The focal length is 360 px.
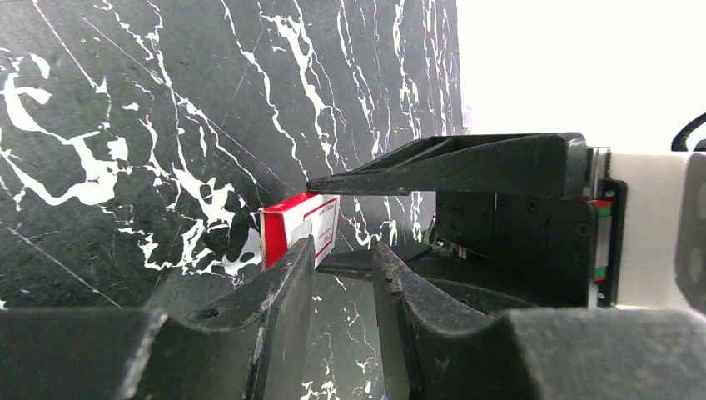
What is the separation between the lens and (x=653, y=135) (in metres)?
0.566

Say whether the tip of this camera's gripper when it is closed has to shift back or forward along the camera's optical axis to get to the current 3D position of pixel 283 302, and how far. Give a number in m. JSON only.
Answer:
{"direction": "back", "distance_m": 0.065}

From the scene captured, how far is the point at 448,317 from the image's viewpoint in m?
0.072

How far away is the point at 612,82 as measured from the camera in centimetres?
54.0

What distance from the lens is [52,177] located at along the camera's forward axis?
4.18 inches

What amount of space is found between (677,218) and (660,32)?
0.529 meters

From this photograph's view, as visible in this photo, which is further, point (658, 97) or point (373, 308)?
point (658, 97)

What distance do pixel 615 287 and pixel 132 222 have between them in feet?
0.596

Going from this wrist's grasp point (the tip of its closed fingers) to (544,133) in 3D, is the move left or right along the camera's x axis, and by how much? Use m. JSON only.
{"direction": "right", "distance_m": 0.074}

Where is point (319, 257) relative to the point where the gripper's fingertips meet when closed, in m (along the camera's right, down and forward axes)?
(-0.012, 0.011, 0.039)

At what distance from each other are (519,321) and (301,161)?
19.3 centimetres

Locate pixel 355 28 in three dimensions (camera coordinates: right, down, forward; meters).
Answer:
(0.007, -0.126, 0.260)

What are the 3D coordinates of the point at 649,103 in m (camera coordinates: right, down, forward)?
(0.460, -0.151, 0.539)

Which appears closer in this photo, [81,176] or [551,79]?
[81,176]

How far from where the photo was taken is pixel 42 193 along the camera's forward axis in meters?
0.104

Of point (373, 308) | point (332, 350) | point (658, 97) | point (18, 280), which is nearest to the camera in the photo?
point (18, 280)

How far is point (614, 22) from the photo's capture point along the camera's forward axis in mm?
490

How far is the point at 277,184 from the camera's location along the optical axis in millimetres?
200

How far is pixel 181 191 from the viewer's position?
0.146 meters

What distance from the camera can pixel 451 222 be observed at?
20.3cm

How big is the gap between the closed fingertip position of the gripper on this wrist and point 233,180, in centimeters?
6.3

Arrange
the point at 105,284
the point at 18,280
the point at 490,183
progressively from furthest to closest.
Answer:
the point at 490,183
the point at 105,284
the point at 18,280

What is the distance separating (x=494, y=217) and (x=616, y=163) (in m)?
0.055

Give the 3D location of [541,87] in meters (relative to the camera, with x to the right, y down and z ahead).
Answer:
(0.320, -0.190, 0.585)

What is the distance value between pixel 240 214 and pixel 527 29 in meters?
0.554

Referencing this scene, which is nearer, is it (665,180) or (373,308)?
(665,180)

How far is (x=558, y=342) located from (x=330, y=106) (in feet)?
0.735
